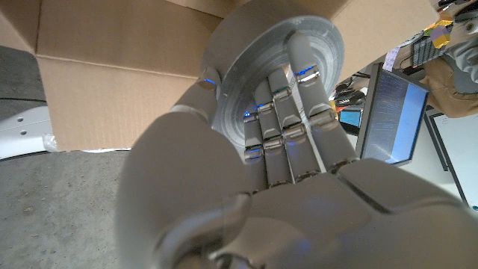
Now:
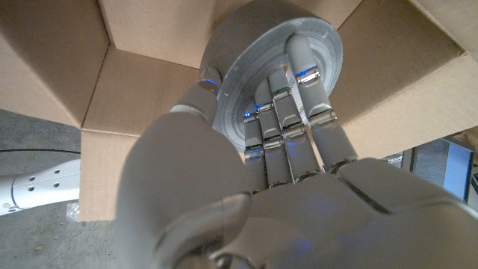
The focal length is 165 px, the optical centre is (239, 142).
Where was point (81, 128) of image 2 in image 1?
[36, 53]
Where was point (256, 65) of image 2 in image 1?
moved
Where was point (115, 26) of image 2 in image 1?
out of view
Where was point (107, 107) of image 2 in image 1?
[61, 34]
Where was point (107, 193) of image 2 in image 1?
[81, 124]
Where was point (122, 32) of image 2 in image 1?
out of view
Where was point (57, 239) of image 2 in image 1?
[46, 200]
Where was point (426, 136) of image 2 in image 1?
[370, 55]
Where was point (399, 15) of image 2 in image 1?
out of view
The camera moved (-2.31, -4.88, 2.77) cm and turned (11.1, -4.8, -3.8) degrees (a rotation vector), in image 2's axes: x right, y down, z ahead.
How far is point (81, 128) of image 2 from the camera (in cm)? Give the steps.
In image 1: (36, 53)
Lens distortion: small, but non-square pixels can throw off triangulation
Estimated depth: about 18.2 cm
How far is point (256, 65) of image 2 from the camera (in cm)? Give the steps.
In image 1: it moved, so can't triangulate
Estimated depth: about 12.1 cm
